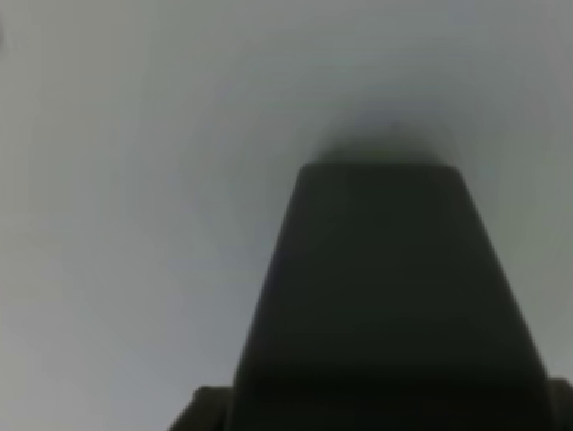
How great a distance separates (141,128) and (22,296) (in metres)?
0.050

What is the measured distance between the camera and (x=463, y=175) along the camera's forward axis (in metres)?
0.198

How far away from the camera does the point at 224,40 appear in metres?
0.195

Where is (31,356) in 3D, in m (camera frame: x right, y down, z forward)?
(-0.060, 0.033, 0.219)

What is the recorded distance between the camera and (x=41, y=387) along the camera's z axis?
8.70 inches

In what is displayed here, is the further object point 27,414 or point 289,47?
point 27,414

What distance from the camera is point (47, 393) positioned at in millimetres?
221

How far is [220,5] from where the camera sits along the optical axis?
0.634 feet

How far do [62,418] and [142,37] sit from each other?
0.094 m

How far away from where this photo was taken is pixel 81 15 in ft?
0.646

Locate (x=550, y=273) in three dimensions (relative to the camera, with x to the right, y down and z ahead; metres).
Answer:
(0.061, 0.013, 0.201)

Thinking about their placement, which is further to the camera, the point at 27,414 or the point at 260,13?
the point at 27,414

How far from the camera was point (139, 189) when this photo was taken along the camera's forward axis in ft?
0.675

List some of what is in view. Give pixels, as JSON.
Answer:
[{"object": "bottle", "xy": [384, 307]}]

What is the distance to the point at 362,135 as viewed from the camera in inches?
7.77

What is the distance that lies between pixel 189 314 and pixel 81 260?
28 mm

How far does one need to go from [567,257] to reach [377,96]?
2.26 inches
